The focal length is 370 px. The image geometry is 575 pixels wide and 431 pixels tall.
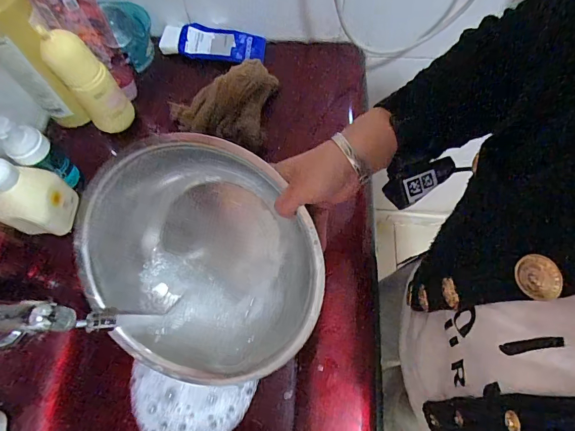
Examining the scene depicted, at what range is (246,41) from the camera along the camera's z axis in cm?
62.6

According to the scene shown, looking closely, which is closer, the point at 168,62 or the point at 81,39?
the point at 81,39

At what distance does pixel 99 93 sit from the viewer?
0.50 m

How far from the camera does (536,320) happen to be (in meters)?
0.22

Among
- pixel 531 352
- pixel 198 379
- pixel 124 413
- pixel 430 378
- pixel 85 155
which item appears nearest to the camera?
pixel 531 352

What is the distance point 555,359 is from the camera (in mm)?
199

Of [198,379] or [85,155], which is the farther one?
[85,155]

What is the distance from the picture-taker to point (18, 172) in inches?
17.07

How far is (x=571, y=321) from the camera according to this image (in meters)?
0.20

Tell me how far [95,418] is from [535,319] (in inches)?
20.05

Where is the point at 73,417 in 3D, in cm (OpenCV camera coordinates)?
(-26.3, 24.8, 45.8)

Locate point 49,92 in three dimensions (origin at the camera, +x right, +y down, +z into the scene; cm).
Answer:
(-32.4, -16.7, 50.7)

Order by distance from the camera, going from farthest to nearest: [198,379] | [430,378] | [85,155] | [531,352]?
1. [85,155]
2. [198,379]
3. [430,378]
4. [531,352]

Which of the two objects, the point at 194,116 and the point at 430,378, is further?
the point at 194,116

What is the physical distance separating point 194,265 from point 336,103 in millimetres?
389

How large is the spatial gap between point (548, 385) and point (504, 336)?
33 mm

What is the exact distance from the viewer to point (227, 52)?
2.054 feet

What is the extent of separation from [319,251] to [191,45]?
1.455 feet

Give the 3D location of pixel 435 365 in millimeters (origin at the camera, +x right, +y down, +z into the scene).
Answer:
(147, 149, 370)

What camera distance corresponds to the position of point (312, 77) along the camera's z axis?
659mm

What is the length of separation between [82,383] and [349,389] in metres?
0.34

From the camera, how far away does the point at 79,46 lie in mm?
459

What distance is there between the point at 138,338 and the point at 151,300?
5.2 centimetres
